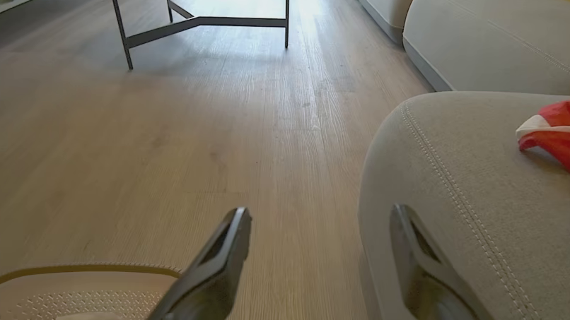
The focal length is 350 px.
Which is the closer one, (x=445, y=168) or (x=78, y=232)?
(x=445, y=168)

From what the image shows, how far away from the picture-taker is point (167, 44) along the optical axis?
165.0cm

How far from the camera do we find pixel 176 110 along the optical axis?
3.808ft

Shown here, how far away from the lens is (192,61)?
1488mm

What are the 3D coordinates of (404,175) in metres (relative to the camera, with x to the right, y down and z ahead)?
(0.141, 0.018, 0.403)

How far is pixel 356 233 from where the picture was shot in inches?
28.62

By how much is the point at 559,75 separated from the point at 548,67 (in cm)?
3.7

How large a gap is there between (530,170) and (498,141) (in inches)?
2.20

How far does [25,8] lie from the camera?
209.7cm

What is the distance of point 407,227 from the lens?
0.10 metres

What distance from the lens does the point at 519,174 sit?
0.30 m

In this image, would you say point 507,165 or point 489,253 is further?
point 507,165

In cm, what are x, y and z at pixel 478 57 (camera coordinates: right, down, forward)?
(54.0, -28.7, 93.0)

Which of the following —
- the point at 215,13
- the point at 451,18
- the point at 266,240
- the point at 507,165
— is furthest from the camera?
the point at 215,13

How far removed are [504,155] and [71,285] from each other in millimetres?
533

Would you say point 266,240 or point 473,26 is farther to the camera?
point 473,26

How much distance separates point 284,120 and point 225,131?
0.18 meters

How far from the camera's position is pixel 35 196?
838 mm

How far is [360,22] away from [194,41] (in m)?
0.99

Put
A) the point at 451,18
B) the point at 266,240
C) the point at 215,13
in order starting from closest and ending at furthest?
the point at 266,240, the point at 451,18, the point at 215,13

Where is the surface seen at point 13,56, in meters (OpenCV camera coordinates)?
(-1.107, -0.423, 1.504)

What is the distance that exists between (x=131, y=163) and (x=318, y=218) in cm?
50.7

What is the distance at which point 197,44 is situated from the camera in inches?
65.40
